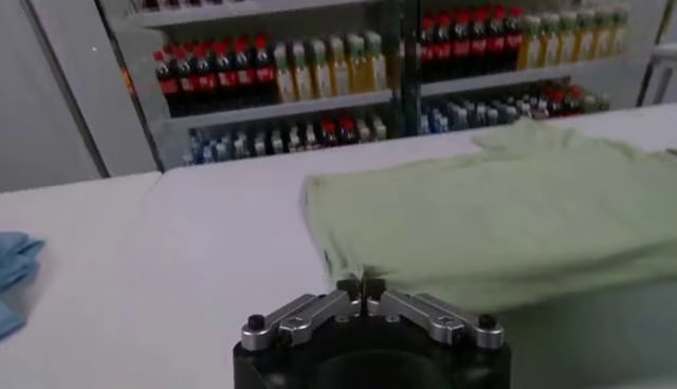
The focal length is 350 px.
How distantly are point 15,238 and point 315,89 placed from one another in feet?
3.520

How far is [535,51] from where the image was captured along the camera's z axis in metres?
1.382

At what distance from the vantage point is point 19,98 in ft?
5.872

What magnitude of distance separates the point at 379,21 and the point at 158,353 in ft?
4.618

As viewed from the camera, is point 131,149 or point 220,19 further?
point 131,149

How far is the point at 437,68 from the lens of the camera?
1.385 m

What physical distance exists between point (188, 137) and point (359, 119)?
0.769 m

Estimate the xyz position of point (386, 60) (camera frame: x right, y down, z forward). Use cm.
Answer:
(18.5, -53.9, 134.9)

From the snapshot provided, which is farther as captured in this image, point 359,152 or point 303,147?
point 303,147

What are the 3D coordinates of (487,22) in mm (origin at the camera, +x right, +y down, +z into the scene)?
(571, -682, 1333)

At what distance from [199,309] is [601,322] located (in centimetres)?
39.5

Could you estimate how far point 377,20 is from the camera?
56.76 inches

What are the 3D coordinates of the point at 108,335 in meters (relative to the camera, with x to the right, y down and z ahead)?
(-0.236, 0.139, 0.354)

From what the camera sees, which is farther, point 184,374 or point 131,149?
point 131,149

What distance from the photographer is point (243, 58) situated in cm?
128.3

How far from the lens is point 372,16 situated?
1519 millimetres

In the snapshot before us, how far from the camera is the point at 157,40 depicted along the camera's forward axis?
53.59 inches

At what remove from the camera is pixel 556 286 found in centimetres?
35.3

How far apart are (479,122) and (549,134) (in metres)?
0.841

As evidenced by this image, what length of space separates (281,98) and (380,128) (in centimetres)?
41.8

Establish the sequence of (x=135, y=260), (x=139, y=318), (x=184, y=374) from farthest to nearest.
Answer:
1. (x=135, y=260)
2. (x=139, y=318)
3. (x=184, y=374)

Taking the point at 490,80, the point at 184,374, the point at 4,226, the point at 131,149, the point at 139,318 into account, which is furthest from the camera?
the point at 131,149

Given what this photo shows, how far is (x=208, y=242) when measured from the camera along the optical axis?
47.8 centimetres
